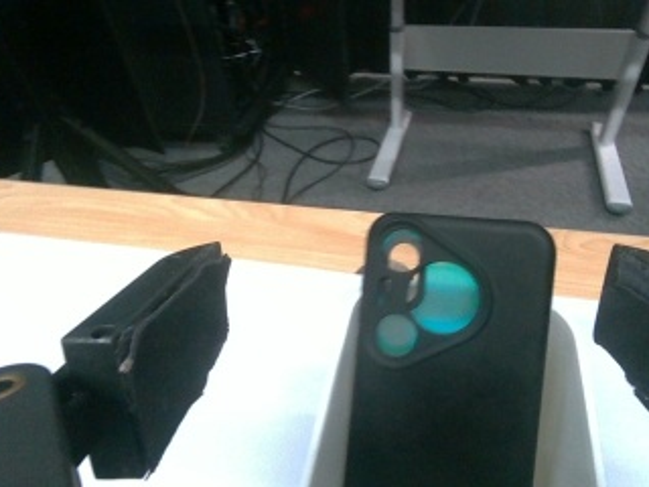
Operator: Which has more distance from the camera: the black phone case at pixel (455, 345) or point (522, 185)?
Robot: Point (522, 185).
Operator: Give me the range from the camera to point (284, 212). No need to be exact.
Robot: About 434 millimeters.
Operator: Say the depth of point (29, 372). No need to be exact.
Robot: About 67 millimeters.
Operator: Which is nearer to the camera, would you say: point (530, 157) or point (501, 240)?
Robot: Point (501, 240).
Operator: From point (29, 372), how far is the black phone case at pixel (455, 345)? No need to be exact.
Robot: About 143 millimeters.
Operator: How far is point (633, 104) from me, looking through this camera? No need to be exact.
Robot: About 1676 millimeters.
